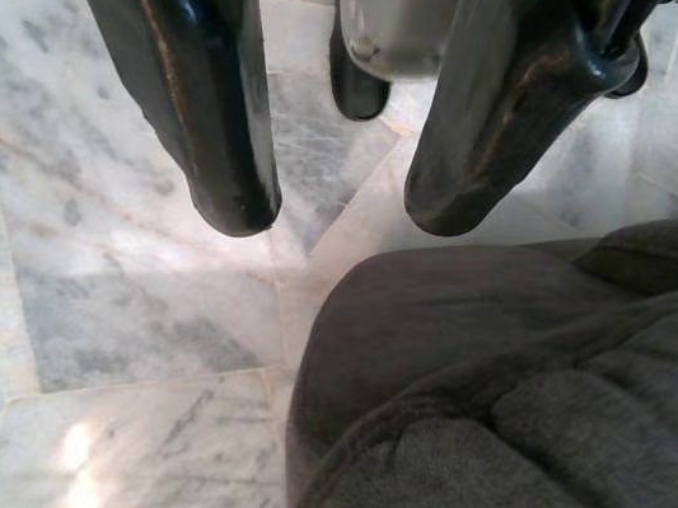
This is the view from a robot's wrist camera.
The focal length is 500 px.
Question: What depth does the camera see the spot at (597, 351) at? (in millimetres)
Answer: From the viewpoint of this photo, the spot at (597, 351) is 154 mm away.

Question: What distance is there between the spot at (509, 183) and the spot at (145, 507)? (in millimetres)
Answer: distance from the spot at (509, 183) to the spot at (145, 507) is roughly 748 mm

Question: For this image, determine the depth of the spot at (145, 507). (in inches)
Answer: Seen from the camera, the spot at (145, 507) lies at a depth of 26.6 in.

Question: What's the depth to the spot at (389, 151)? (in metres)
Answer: From where the picture was taken, the spot at (389, 151) is about 0.609 m away.

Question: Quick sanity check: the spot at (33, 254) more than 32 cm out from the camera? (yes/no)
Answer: yes

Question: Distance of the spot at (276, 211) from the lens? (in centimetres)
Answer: The range from the camera to the spot at (276, 211) is 9.6 cm.

